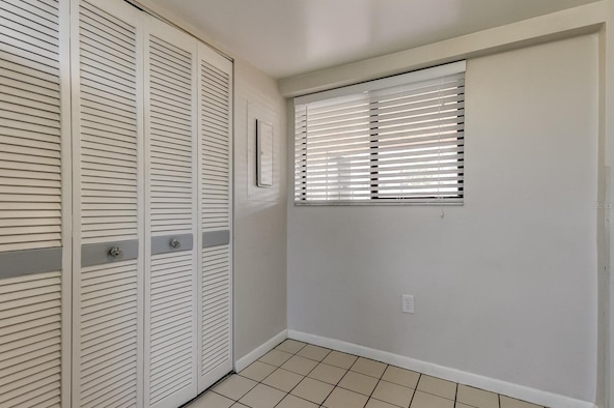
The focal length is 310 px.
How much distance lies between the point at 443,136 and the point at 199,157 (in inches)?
62.8

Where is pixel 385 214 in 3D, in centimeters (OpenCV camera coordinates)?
(57, 8, 228)

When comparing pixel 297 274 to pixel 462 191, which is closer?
pixel 462 191

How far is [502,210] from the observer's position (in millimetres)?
1920

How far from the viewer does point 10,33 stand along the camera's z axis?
42.4 inches

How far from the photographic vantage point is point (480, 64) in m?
1.98

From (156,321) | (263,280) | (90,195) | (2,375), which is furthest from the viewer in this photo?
(263,280)

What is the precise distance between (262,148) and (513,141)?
1654 mm

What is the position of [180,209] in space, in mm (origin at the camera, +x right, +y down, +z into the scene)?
(-717, 32, 1723)

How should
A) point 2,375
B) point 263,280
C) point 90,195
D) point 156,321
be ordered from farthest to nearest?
point 263,280, point 156,321, point 90,195, point 2,375

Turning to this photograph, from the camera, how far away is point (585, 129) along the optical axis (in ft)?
5.70

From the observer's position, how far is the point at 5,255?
41.6 inches

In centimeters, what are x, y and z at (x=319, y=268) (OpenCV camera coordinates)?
(10, 54, 254)

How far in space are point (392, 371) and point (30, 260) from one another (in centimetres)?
216

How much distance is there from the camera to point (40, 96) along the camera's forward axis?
1153mm

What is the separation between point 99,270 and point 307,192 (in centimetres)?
162

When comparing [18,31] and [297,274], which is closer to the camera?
[18,31]

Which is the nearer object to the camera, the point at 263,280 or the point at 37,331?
the point at 37,331

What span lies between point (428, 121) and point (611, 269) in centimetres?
126

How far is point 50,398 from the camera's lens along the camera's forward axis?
1.18 metres

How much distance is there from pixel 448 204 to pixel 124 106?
77.7 inches

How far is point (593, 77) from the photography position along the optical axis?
1722 millimetres

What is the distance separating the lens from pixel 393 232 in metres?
2.25
